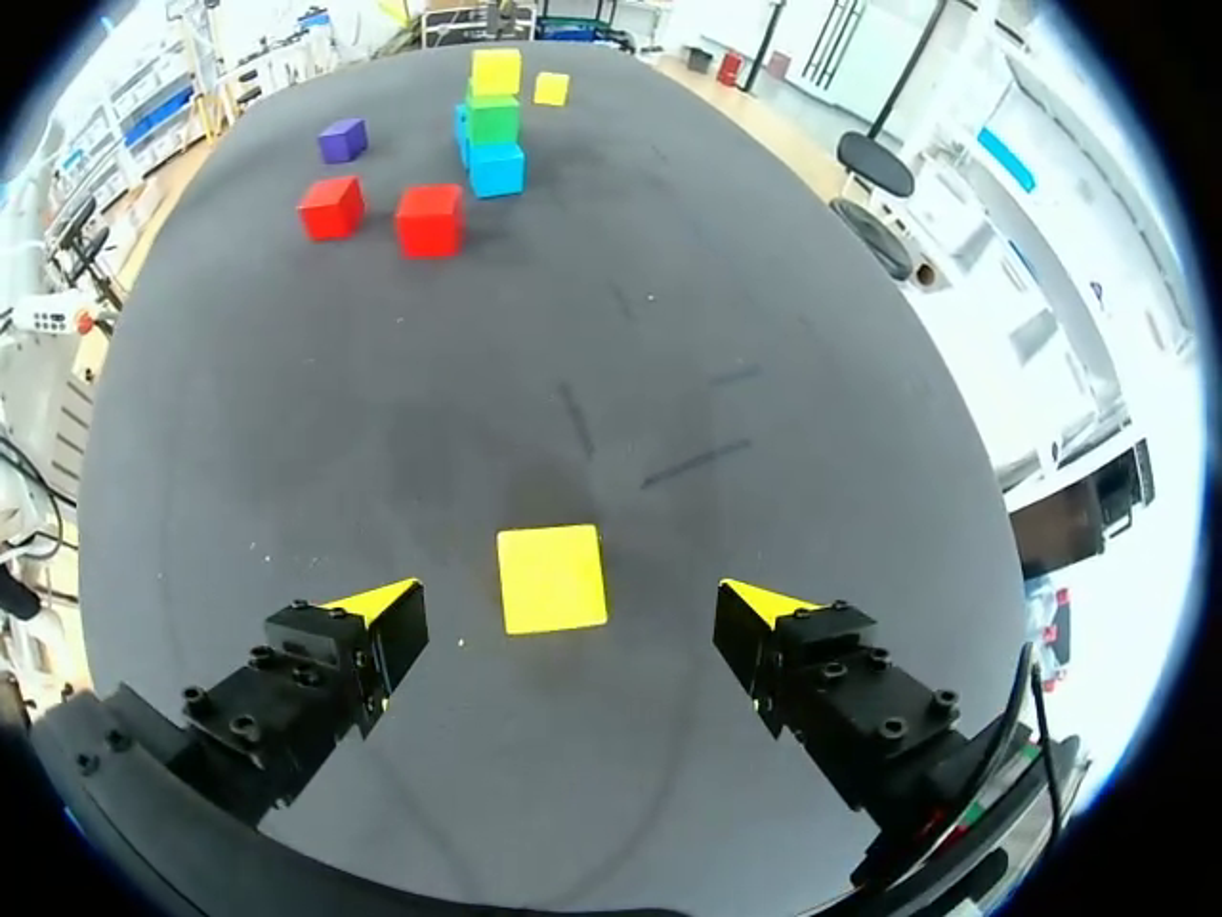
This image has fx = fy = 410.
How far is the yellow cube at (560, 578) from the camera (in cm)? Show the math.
True size ≈ 2.9 cm
Edges: (500, 584), (601, 575)
Size in pixels = √((601 - 500)² + (584 - 575)²) = 101 px
Depth = focal length · true size / size in pixels = 410 · 2.9 / 101 = 11.8 cm
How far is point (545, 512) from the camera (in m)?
0.148
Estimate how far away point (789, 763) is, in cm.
11.6
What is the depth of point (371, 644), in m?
0.069
